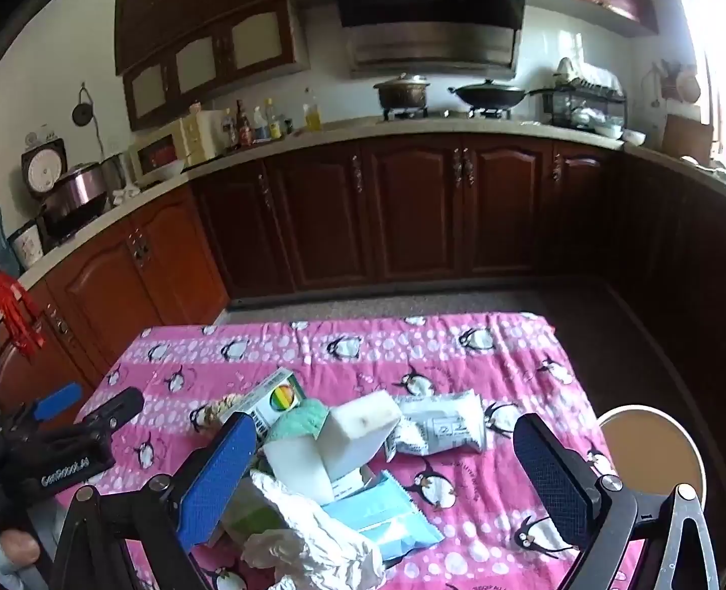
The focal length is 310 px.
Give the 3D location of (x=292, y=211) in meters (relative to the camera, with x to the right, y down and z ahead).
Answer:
(-0.307, -0.370, 1.310)

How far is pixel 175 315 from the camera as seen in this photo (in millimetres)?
1080

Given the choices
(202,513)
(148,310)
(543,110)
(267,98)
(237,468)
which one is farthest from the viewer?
(267,98)

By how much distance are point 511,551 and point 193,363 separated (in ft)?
1.61

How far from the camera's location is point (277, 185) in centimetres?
124.2

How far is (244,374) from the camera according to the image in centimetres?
40.1

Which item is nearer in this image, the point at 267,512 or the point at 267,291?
the point at 267,512

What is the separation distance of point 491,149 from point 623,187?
70.8 cm

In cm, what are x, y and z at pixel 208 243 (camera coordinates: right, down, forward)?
(-71.9, -25.7, 131.8)

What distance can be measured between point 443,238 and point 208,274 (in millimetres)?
1075

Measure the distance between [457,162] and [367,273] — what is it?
0.65 m

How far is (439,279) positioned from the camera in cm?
141.0

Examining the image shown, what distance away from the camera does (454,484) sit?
229 millimetres

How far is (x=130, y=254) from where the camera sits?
0.86m

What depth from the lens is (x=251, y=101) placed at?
1323 millimetres

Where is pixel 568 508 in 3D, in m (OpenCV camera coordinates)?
(0.056, 0.057, 0.056)

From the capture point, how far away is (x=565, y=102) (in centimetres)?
89.5

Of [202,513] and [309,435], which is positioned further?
[309,435]

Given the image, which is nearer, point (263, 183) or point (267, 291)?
point (263, 183)

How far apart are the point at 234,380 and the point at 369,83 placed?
1.47 meters

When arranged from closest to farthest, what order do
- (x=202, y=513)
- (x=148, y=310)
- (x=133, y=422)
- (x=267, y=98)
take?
(x=202, y=513) → (x=133, y=422) → (x=148, y=310) → (x=267, y=98)

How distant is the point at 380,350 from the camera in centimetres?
38.7

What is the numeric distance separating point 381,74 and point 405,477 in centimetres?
158.7
